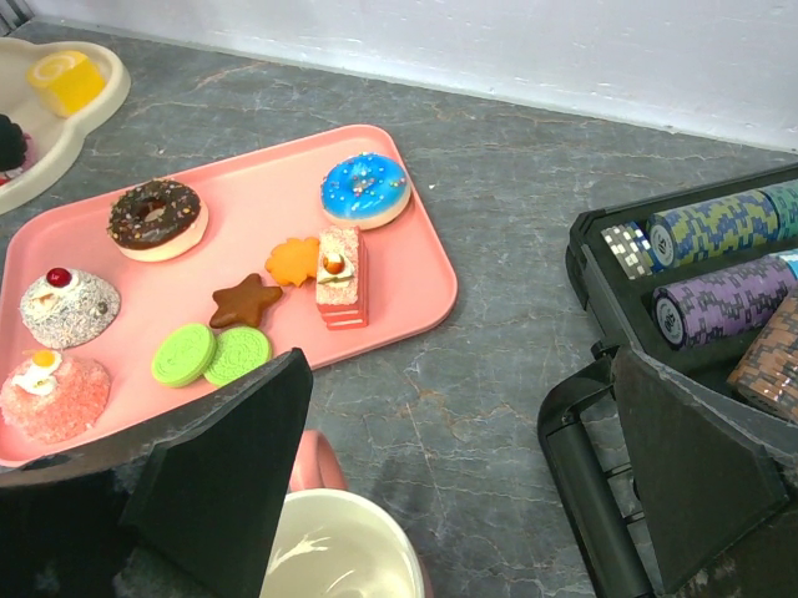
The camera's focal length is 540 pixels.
Which way, right or left, should the chocolate donut at column 155, row 212 be pushed, as seen from the camera, to bring it to the middle of the picture?
Right
If pixels are streamed from the bottom row upward, does the chocolate donut at column 155, row 212 arrive after the small brown pastry at column 242, row 302?
Yes
Which side should I shove the pink tray at column 257, row 187 from, right or left, so it slides out of the frame across the more distant side edge?
Left
